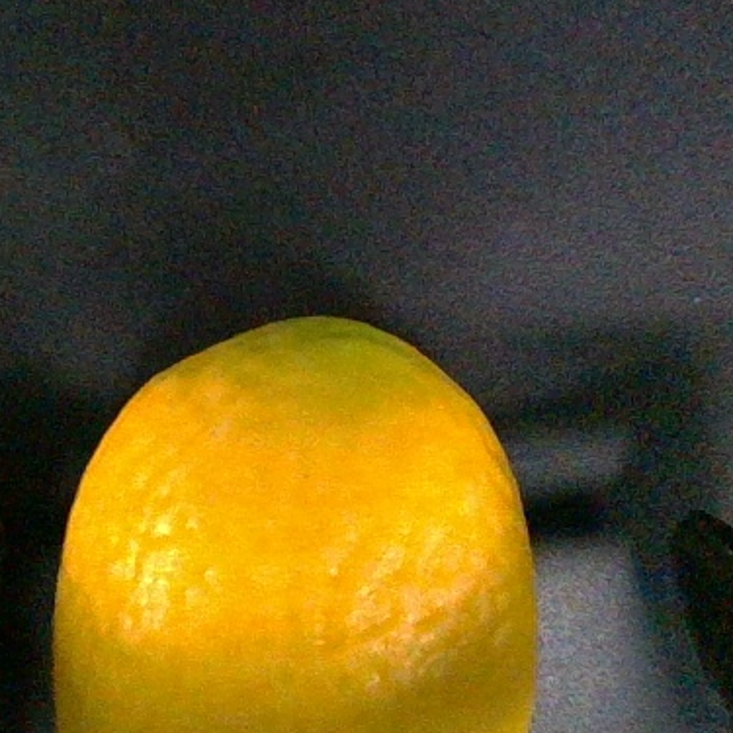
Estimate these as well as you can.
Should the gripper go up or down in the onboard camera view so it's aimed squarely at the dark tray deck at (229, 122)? From the wrist cam's viewpoint, getting the tool on the dark tray deck at (229, 122) means going up.
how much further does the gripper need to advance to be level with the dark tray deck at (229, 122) The dark tray deck at (229, 122) lies ahead of the gripper tips, along the gripper axis, by 1.8 inches.
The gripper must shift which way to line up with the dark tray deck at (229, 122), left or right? Measured against the claw, the dark tray deck at (229, 122) lies left.
